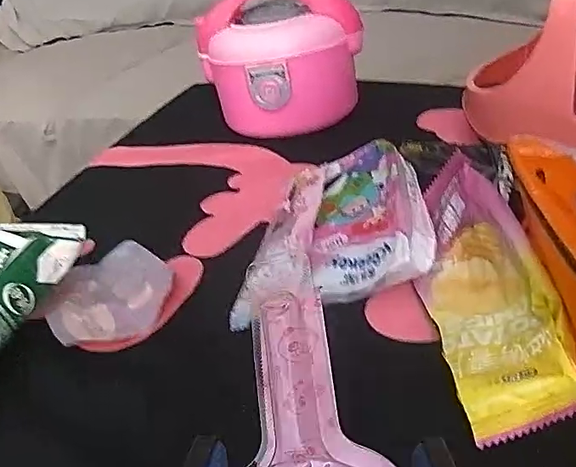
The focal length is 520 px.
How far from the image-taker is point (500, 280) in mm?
203

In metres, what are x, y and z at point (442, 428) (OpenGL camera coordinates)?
(0.057, -0.071, -0.177)

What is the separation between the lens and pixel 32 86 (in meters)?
1.176

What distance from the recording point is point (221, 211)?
323 millimetres

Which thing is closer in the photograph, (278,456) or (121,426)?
(278,456)

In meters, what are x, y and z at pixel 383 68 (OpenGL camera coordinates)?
(0.138, 0.250, -0.746)

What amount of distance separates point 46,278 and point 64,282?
0.050m

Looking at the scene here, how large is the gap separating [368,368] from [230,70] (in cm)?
24.8

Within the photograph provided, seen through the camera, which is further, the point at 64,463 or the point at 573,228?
the point at 64,463

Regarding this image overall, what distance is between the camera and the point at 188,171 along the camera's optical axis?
378mm

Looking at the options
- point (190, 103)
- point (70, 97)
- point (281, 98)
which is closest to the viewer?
point (281, 98)

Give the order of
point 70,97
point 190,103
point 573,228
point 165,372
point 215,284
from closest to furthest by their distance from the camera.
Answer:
point 573,228
point 165,372
point 215,284
point 190,103
point 70,97

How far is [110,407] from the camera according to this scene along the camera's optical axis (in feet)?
0.689

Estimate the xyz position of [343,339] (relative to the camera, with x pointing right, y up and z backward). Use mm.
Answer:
(24, -46, -222)

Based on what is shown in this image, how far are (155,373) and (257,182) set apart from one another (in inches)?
6.24

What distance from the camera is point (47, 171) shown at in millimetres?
1013

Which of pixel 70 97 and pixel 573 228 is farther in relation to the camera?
pixel 70 97

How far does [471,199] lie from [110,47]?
1314 millimetres

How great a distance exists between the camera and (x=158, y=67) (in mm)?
1017

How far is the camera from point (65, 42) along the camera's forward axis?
1505mm

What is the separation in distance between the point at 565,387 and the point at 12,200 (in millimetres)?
1217

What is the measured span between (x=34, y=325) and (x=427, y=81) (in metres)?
0.590

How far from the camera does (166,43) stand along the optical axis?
3.875 feet
